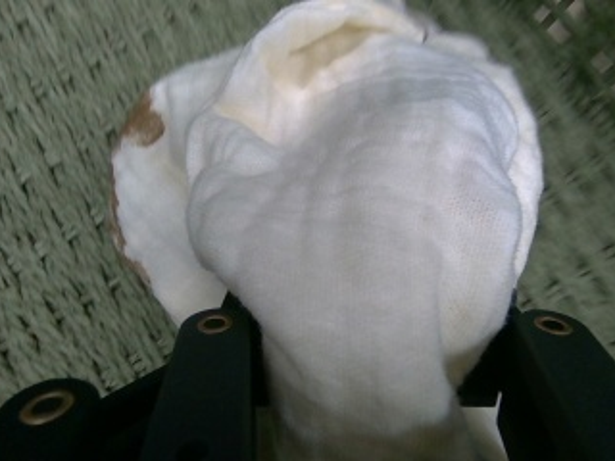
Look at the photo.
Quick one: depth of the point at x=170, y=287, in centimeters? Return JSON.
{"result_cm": 11.0}
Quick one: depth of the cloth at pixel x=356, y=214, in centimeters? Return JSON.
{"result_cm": 7.5}
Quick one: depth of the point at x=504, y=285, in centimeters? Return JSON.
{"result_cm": 7.3}
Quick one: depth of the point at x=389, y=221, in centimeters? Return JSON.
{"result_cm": 7.3}
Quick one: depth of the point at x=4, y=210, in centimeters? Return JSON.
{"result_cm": 14.8}
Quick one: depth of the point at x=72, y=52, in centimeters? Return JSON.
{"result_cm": 15.5}
